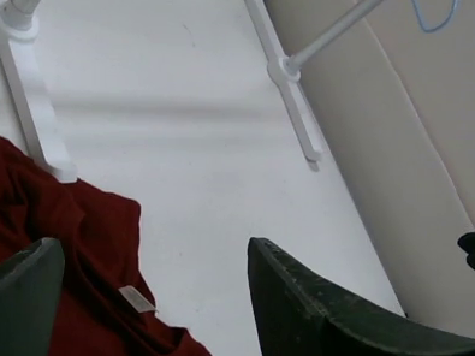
how much to nudge the hand left or right for the small white tag at (x=134, y=296)
I need it in cm.
=> 2.4 cm to the left
How far in front of the end effector tip, along its axis, is the small white tag at (x=134, y=296) (cm)?
=> 10.1 cm
